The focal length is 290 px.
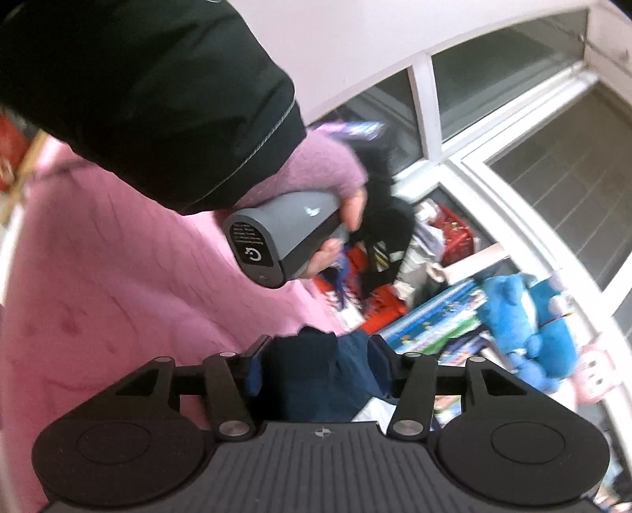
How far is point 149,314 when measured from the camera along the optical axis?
0.14 metres

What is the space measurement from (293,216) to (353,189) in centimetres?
4.2

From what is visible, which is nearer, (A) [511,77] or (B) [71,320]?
(B) [71,320]

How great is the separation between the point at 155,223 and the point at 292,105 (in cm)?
15.2

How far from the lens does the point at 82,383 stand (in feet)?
0.25

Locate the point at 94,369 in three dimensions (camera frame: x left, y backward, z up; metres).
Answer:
(0.090, -0.086, -0.038)

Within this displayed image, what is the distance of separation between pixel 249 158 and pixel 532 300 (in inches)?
26.76

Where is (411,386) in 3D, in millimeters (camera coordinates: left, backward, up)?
(-25, -77, -32)

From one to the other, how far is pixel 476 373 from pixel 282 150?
0.347 ft

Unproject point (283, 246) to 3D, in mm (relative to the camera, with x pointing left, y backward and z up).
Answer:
(15, -114, 10)

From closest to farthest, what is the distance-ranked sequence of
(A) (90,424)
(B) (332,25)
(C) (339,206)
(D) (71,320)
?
(A) (90,424) → (D) (71,320) → (C) (339,206) → (B) (332,25)

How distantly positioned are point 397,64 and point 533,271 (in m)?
0.63

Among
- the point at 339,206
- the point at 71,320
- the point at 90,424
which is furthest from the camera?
the point at 339,206

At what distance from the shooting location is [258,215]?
0.350 ft

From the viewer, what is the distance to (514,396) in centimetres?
6.2

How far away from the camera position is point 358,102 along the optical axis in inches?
23.34

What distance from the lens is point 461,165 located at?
32.33 inches

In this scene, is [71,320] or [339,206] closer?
[71,320]

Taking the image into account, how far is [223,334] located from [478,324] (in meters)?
0.52

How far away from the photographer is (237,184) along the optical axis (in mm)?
106

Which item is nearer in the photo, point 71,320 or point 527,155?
point 71,320

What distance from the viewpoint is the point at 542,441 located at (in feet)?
0.14

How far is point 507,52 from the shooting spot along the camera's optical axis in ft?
2.06
